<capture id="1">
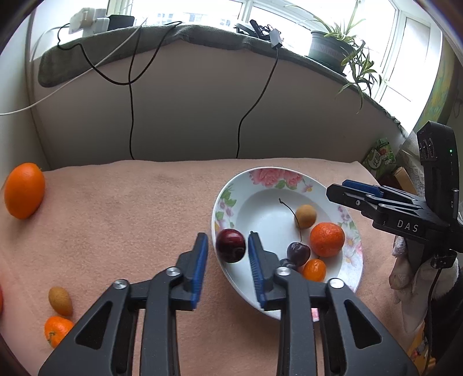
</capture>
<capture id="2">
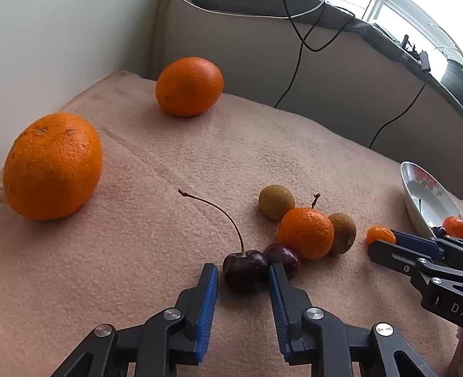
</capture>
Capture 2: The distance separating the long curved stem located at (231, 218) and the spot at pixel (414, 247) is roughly 159 mm.
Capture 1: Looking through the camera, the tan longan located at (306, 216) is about 181 mm away.
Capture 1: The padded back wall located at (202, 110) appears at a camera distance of 321 mm.
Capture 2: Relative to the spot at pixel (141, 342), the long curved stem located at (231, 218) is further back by 94 mm.
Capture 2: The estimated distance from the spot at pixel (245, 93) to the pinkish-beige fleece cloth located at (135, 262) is 383 mm.
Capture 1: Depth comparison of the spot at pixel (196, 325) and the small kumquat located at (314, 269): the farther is the small kumquat located at (314, 269).
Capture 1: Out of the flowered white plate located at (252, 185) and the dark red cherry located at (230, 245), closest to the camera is the dark red cherry.
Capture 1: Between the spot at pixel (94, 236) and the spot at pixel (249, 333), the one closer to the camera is the spot at pixel (249, 333).
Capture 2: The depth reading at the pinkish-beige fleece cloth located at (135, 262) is 114 mm.
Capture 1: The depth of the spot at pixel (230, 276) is 117 mm.
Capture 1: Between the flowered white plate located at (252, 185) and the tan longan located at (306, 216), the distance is 69 mm.
